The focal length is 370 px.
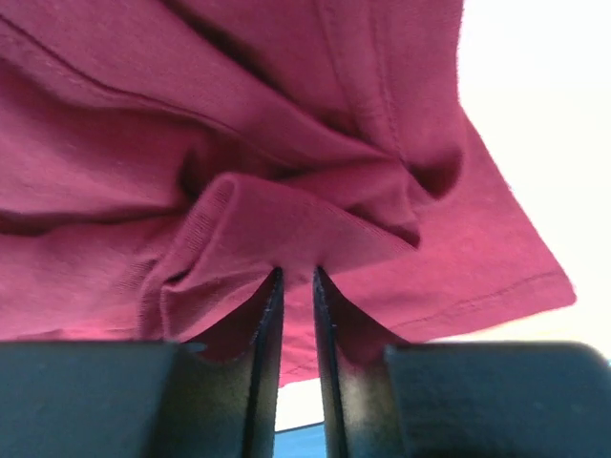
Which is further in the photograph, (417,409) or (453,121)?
(453,121)

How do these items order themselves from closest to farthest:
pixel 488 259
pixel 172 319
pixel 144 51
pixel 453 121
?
pixel 144 51, pixel 453 121, pixel 172 319, pixel 488 259

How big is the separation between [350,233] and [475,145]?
4.7 cm

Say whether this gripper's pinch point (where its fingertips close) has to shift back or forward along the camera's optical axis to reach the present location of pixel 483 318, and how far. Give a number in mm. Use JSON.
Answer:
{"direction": "forward", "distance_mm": 21}

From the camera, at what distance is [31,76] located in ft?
0.251

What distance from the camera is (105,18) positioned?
0.222 ft

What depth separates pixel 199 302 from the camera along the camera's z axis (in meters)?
0.129

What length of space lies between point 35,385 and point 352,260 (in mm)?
113

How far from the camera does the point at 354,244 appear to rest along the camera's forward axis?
5.03 inches

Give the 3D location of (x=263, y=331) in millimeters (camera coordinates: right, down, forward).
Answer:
(-9, 24, 86)

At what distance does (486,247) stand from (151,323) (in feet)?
0.419

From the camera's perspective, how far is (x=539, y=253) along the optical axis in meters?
0.141

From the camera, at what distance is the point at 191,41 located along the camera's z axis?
7.3 cm

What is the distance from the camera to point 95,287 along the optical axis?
11.6 centimetres

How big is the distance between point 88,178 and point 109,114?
18mm

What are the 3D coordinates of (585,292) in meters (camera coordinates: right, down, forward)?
(0.123, 0.028, 0.158)

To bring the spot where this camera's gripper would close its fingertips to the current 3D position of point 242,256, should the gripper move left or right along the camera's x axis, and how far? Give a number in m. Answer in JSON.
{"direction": "left", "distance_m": 0.019}

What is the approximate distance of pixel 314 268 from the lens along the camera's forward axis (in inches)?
5.50

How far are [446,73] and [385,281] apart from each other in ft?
0.313

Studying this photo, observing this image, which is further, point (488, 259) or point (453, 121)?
point (488, 259)

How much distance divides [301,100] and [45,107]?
57 millimetres

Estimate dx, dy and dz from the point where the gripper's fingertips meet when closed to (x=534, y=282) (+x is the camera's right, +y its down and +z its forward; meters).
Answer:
(0.097, 0.003, 0.002)

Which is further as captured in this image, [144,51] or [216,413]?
[144,51]

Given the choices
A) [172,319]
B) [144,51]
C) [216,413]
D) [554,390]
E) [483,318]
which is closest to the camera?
[554,390]

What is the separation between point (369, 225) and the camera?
122 mm

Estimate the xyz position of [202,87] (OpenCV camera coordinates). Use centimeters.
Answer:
(-2.2, -3.1, 8.2)

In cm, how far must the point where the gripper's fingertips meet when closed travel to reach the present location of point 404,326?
6.7
